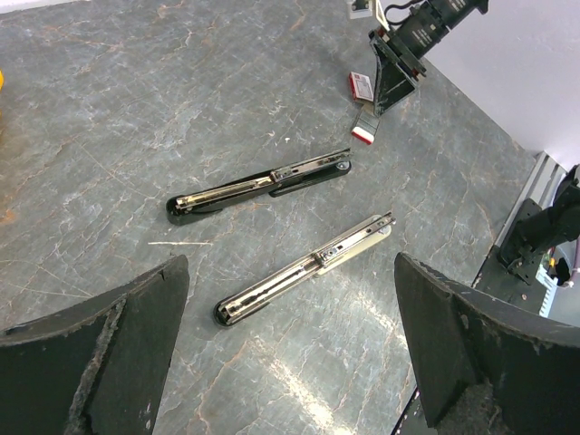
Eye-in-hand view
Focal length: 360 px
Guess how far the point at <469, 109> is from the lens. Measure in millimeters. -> 789 mm
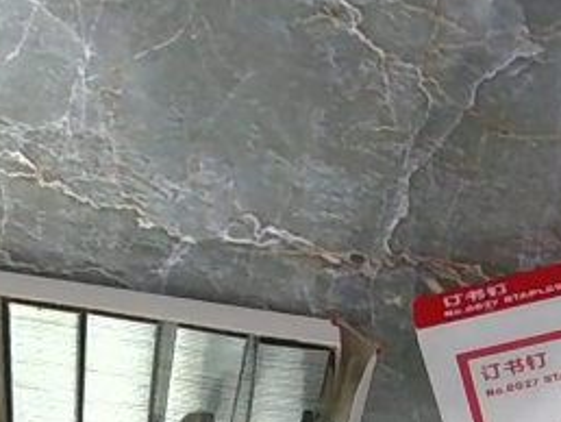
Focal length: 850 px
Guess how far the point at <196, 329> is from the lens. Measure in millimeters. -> 149 mm
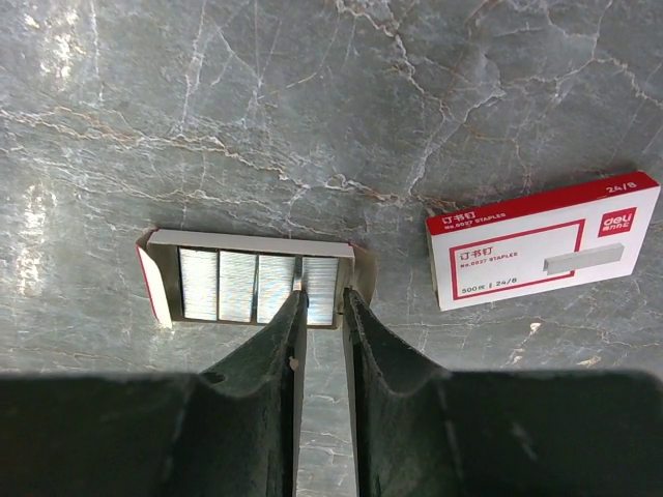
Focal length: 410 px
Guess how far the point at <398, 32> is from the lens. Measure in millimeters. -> 99 mm
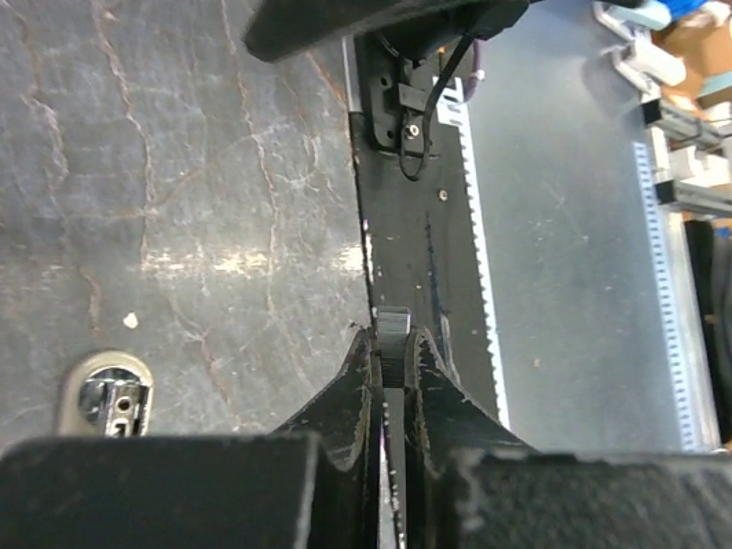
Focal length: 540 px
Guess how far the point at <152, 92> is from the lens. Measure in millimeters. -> 293 mm
